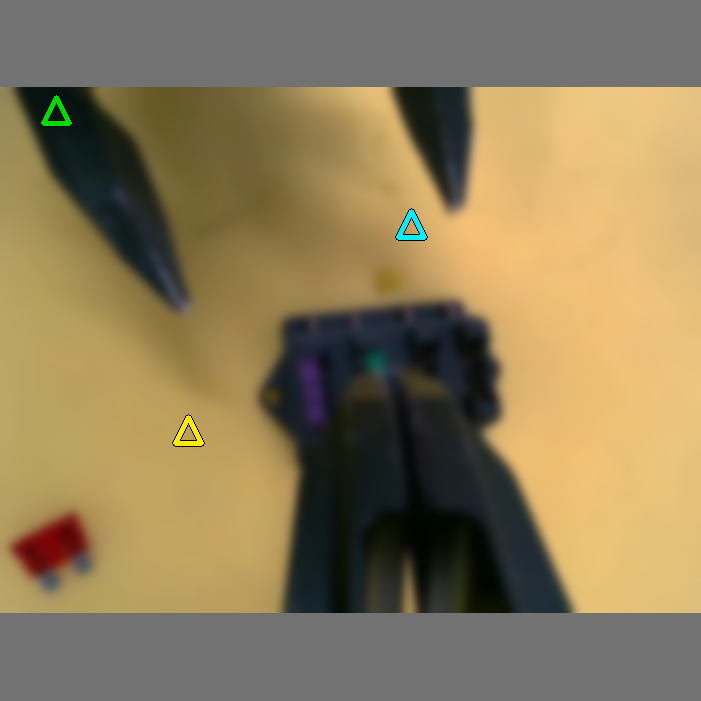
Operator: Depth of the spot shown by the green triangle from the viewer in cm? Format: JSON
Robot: {"result_cm": 9.5}
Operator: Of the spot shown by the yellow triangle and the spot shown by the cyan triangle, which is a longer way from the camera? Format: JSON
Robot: {"result": "spot shown by the cyan triangle"}
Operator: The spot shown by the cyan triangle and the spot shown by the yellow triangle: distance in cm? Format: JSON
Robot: {"result_cm": 10.8}
